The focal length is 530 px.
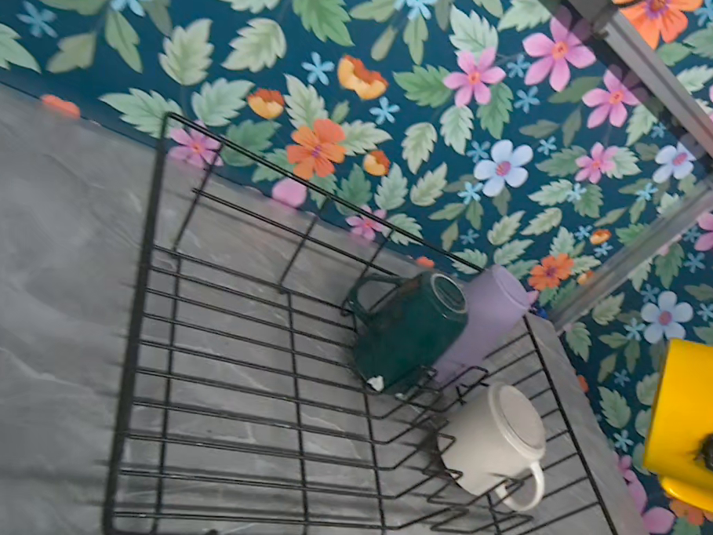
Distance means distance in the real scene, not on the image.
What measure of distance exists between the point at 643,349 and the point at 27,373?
0.87m

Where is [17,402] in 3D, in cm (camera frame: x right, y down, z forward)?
(-22.1, 8.5, 37.7)

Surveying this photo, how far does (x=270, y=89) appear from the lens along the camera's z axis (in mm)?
626

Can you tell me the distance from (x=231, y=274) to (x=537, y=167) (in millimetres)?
470

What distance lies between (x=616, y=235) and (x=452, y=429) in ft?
1.84

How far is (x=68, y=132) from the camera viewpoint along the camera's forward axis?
1.849ft

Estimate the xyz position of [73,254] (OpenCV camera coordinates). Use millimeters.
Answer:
(-231, -8, 475)

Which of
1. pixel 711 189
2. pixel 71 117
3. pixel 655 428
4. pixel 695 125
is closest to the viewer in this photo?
pixel 655 428

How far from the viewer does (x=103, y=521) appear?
24.3 centimetres

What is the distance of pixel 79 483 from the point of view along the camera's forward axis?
364mm

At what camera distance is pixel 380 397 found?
22.43 inches

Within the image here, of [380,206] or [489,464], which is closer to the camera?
[489,464]

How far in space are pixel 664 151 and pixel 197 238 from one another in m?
0.69

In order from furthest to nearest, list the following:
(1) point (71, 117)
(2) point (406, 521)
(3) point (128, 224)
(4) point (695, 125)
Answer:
1. (4) point (695, 125)
2. (1) point (71, 117)
3. (3) point (128, 224)
4. (2) point (406, 521)

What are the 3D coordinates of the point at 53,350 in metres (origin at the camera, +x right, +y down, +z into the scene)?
(-0.217, 0.058, 0.413)

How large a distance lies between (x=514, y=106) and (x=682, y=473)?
0.52m

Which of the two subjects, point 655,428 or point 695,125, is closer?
point 655,428

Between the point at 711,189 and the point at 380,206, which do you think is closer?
the point at 380,206

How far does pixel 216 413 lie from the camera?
444mm

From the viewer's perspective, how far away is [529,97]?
2.239ft

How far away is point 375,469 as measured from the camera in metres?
0.49

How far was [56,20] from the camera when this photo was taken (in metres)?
0.55

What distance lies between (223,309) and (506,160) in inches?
17.66
